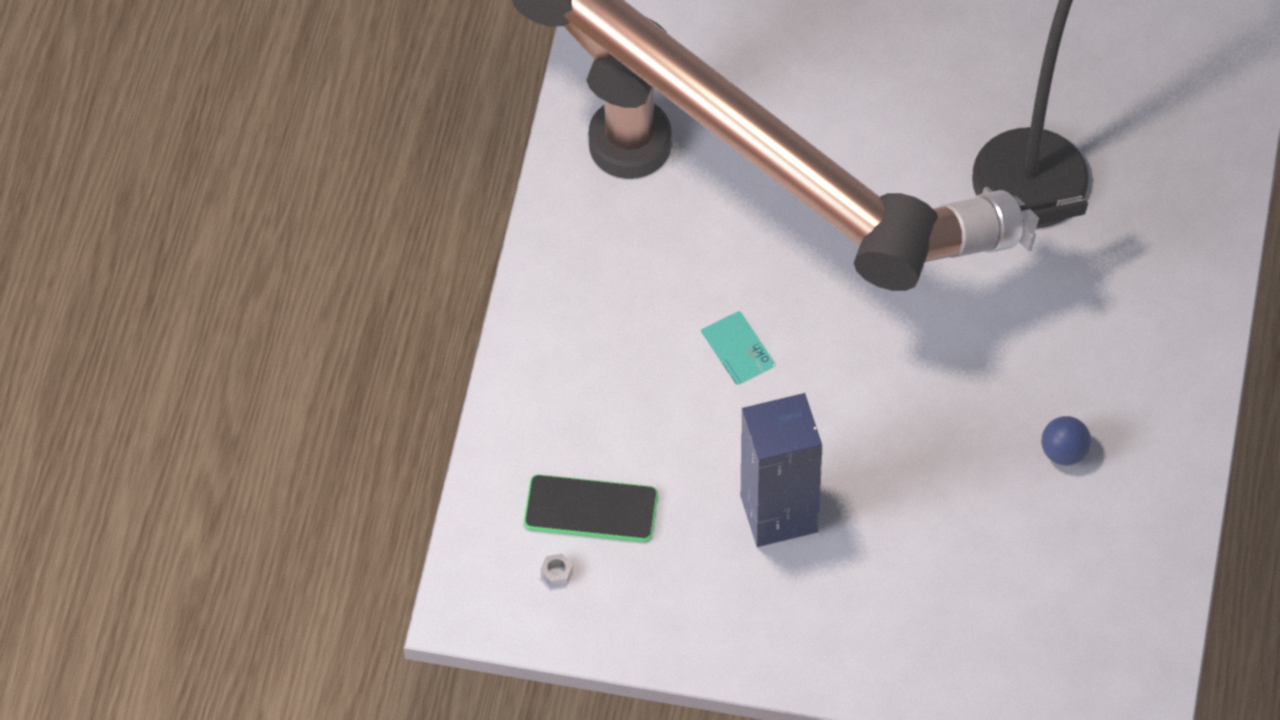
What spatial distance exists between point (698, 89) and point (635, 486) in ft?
1.50

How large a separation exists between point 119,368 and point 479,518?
1.24 metres

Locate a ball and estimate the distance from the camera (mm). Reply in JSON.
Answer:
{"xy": [1066, 440], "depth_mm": 5126}

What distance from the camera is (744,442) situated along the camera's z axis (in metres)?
5.02

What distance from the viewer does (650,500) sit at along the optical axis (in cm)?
514.4

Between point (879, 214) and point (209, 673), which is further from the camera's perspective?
point (209, 673)

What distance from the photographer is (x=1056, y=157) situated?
5.36 metres

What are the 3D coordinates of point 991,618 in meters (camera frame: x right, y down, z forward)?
(0.392, 0.288, 5.073)

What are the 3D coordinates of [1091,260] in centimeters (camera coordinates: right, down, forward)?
(52.7, -11.6, 530.9)

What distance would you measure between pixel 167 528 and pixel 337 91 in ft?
2.41

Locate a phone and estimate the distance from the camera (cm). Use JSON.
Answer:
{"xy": [591, 508], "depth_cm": 514.0}

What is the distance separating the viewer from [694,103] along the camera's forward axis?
5.08 m

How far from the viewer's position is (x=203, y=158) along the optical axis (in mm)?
6424

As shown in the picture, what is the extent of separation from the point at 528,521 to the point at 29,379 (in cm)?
133.0

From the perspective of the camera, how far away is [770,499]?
503.1 cm

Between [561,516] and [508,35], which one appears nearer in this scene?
[561,516]

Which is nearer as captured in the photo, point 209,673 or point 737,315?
point 737,315

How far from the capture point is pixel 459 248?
249.76 inches

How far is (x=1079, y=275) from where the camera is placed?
5.30 meters
